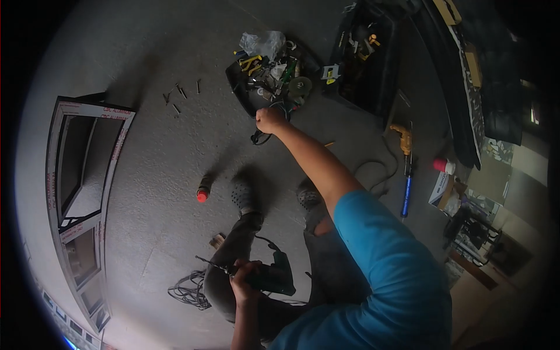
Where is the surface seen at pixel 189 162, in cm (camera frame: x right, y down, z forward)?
(-42.1, -6.9, 67.1)

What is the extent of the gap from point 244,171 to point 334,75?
0.541 m

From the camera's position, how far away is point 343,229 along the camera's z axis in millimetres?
256

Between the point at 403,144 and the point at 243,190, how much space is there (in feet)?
3.302

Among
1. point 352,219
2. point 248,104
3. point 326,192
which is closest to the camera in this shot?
point 352,219

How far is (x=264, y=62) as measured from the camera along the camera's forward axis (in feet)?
1.995

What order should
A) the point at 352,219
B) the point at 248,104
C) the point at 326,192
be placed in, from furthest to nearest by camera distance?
the point at 248,104 > the point at 326,192 > the point at 352,219

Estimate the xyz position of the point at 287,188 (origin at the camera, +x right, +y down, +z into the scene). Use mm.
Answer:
(-7, 45, 856)

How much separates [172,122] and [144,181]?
313 mm

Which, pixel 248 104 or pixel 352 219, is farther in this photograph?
pixel 248 104

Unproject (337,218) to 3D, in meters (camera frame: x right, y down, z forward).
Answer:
(0.075, 0.063, 0.272)

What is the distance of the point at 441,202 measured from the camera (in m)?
1.239

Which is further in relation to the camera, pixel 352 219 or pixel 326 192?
pixel 326 192

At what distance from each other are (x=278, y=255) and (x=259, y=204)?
34.2 cm

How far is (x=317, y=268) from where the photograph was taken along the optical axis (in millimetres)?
457

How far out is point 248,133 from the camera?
70.9 cm

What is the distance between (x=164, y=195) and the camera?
67.4cm

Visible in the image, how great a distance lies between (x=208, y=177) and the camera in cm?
71.6

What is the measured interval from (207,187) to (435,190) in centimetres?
194.7

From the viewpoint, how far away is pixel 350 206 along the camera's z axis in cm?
25.2

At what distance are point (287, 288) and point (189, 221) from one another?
601 mm

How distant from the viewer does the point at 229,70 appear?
0.570 m
